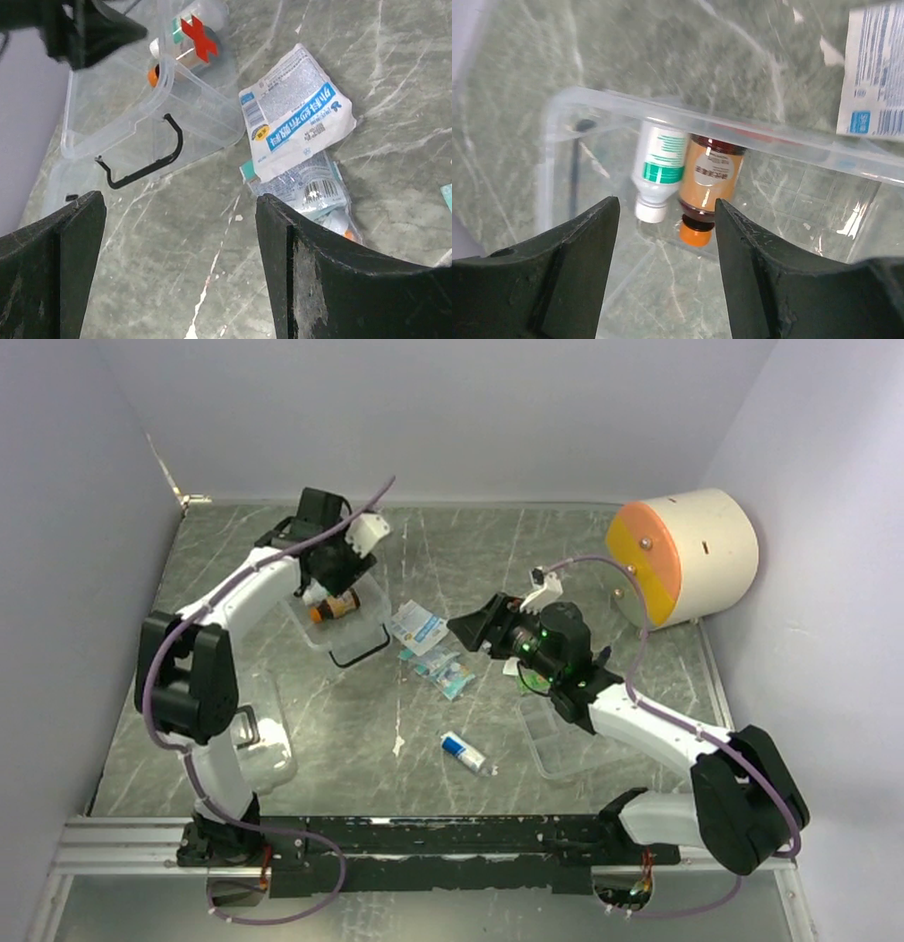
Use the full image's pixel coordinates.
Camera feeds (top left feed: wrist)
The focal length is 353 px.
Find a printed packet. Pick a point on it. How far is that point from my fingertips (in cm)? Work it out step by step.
Where the fingertips would meet: pixel (186, 196), depth ≈ 14.9 cm
Printed packet: pixel (294, 114), depth ≈ 30.7 cm
Forward = object depth - fingertip depth = 30.7 - 14.9 = 15.8 cm
Right of the fingertips ≈ 9.1 cm
Down from the fingertips ≈ -5.3 cm
Straight-line distance = sqrt(forward^2 + right^2 + down^2) = sqrt(15.8^2 + 9.1^2 + (-5.3)^2) = 19.0 cm
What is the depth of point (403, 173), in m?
0.25
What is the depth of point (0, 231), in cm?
70.5
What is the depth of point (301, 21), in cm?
35.7
